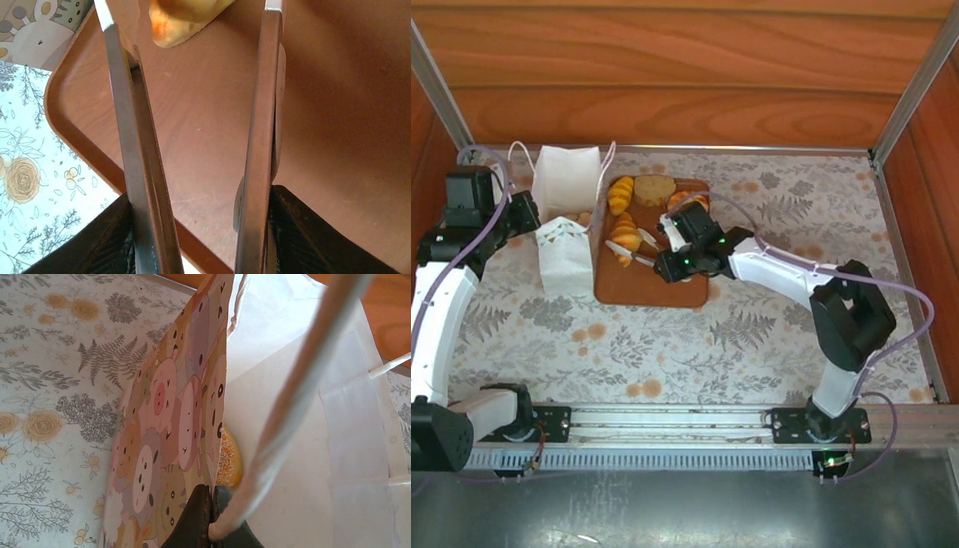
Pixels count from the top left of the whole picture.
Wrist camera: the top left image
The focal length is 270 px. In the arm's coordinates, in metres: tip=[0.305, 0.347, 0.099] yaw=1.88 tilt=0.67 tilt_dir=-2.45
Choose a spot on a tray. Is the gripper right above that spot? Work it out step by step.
Tray: pixel (338, 79)
Spot straight below the gripper: (241, 177)
Error right in the picture ≈ 0.060 m
Error up in the picture ≈ 0.057 m
Picture right, in the arm's axes = (cos(yaw), sin(yaw)) = (cos(1.88), sin(1.88)) = (-0.304, 0.953)
Picture up, in the arm's axes = (-sin(yaw), cos(yaw)) = (-0.953, -0.304)
Move = error right × picture right + error up × picture up = 0.060 × (-0.304, 0.953) + 0.057 × (-0.953, -0.304) = (-0.073, 0.040) m
Target = tip + move = (0.305, 0.347) + (-0.073, 0.040) = (0.232, 0.387) m
Distance to move = √((-0.073)² + 0.040²) = 0.083 m
Lined up (within 0.02 m)? 0.083 ≥ 0.02, so no
